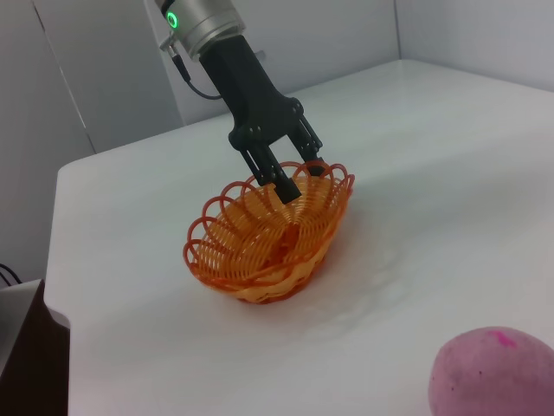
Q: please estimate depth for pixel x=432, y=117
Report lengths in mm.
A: 638 mm.
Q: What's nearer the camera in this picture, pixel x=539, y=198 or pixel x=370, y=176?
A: Pixel x=539, y=198.
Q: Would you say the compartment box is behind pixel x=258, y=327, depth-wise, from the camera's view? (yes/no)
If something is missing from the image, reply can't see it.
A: can't see it
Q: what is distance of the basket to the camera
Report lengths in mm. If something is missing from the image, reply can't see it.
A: 437 mm.
